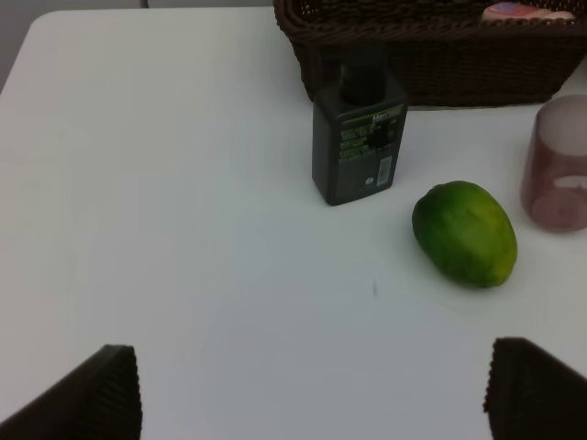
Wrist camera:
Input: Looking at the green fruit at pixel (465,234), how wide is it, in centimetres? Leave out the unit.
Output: 5.1
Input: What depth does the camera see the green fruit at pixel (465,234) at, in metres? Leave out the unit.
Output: 0.328
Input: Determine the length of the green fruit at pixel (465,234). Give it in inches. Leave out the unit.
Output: 2.9
